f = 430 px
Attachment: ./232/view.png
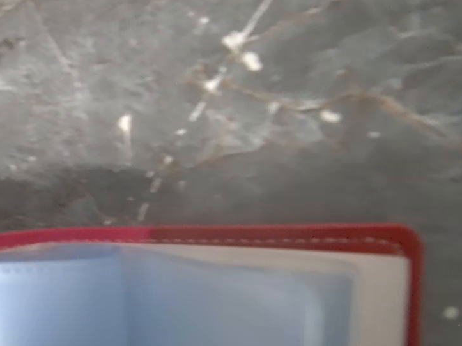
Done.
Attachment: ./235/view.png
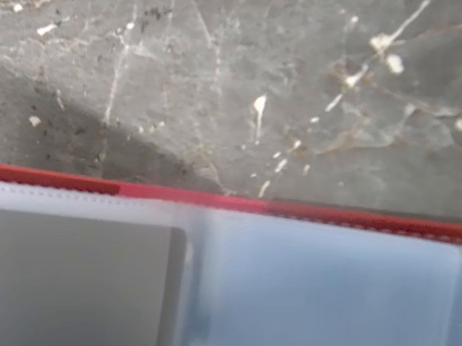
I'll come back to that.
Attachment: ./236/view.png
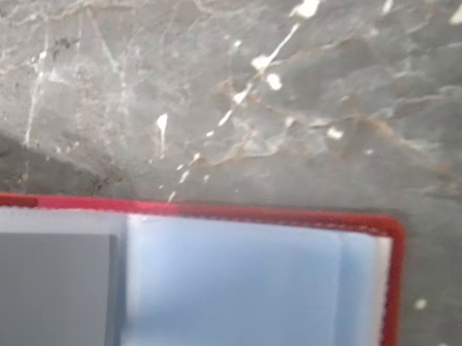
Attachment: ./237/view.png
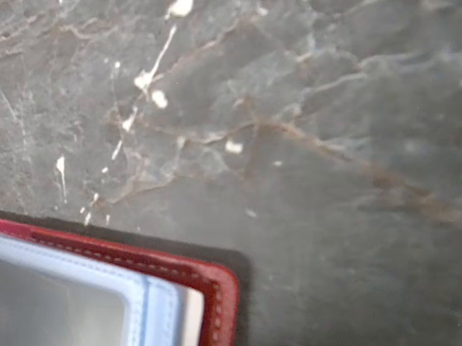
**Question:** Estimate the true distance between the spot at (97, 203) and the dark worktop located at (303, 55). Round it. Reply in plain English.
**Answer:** Approximately 0.06 metres.

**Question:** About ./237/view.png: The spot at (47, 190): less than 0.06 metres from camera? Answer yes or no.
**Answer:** No

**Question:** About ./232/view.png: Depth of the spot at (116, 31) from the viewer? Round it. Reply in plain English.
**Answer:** Somewhere near 0.11 metres.

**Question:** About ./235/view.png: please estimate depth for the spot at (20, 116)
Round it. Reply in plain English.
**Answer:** 0.13 metres or so.

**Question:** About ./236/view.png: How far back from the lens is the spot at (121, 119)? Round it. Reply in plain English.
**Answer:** It's roughly 0.13 metres from the lens.

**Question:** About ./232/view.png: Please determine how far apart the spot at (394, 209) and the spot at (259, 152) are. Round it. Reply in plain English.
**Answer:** They're about 0.03 metres apart.

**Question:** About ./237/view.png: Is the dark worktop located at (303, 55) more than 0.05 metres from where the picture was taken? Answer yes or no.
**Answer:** Yes

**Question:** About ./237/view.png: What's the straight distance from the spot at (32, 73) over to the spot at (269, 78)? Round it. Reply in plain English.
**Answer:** Around 0.06 metres, point to point.

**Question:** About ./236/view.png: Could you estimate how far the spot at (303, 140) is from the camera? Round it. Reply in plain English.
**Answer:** 0.13 metres or so.

